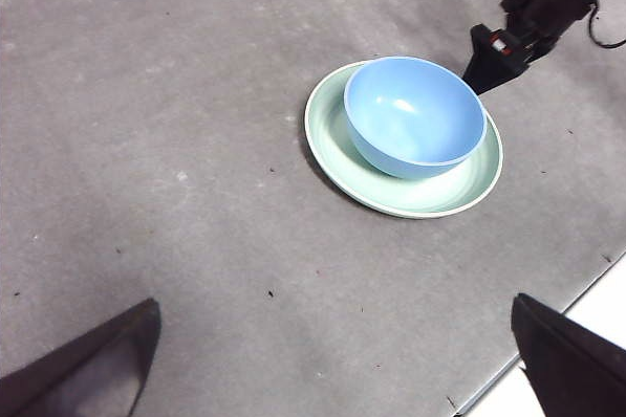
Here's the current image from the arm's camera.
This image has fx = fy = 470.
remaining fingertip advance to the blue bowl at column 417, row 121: 392 millimetres
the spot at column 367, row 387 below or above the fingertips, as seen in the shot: Below
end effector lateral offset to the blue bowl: 83 millimetres right
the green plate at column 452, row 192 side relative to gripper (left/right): Right
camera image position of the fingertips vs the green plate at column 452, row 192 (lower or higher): Lower
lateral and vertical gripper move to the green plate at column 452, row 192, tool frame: 111 millimetres right, then 89 millimetres down
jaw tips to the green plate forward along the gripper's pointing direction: 333 millimetres
